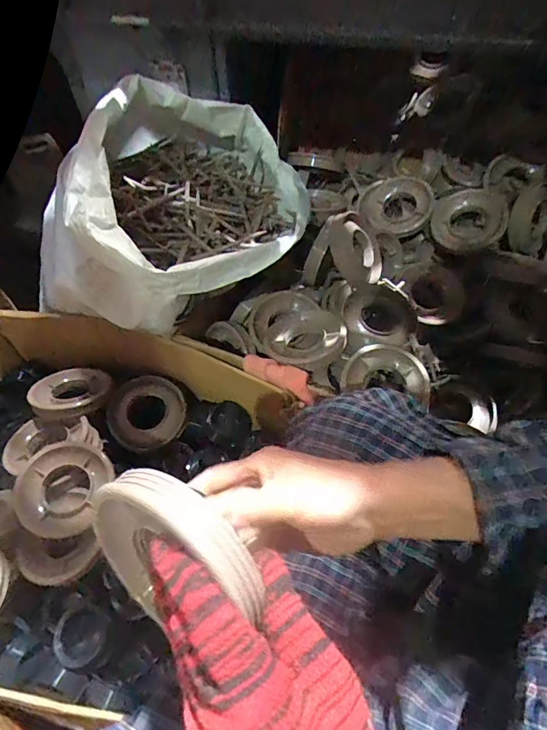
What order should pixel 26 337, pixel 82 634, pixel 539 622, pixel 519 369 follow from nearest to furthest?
pixel 539 622
pixel 82 634
pixel 519 369
pixel 26 337

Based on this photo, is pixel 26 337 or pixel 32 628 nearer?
pixel 32 628

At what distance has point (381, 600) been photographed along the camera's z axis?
1.433 feet

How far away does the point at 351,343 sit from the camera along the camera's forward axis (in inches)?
27.67

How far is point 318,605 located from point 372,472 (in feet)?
0.736

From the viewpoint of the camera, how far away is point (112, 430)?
2.279ft

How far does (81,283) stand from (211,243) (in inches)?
8.11

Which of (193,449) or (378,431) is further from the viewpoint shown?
(193,449)

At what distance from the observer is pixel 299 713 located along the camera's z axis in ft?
0.650

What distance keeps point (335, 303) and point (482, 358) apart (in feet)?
0.856

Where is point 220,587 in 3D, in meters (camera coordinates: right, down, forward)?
(-0.026, 0.109, 0.216)

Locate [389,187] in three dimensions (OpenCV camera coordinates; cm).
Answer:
(23.3, -35.7, 88.4)

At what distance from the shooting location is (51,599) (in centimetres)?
60.5

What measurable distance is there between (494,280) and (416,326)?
16.0cm

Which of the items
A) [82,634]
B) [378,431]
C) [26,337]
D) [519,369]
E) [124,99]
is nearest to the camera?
[378,431]

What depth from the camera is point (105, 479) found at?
0.627 meters

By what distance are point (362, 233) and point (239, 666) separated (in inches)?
26.54

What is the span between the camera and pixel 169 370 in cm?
75.8

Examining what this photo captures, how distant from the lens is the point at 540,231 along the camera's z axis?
829 mm

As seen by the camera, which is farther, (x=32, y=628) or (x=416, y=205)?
(x=416, y=205)

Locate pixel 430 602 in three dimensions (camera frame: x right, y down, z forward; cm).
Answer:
(13.9, 21.0, 38.8)

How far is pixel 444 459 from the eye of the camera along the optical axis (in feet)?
1.036

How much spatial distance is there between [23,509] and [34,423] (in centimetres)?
17.3
